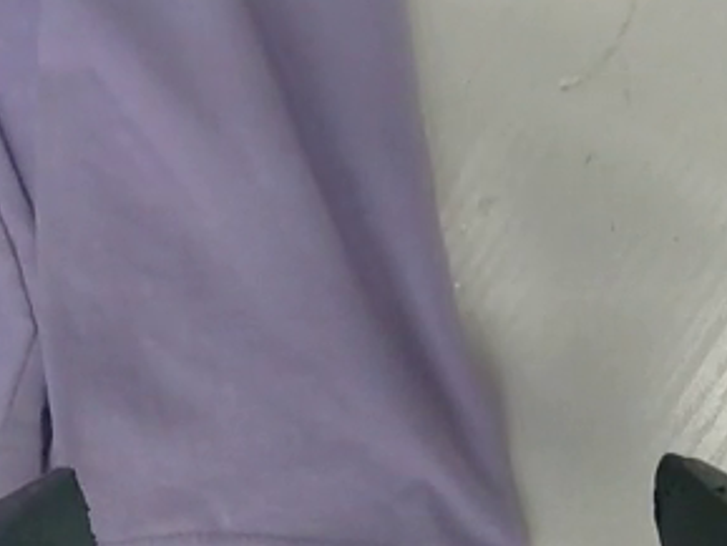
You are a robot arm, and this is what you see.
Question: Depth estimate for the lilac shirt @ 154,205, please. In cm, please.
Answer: 24 centimeters

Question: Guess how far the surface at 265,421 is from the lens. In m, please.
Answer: 0.24 meters

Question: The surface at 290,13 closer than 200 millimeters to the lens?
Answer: nope

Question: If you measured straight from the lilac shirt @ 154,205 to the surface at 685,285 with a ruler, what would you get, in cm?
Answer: 13 centimeters

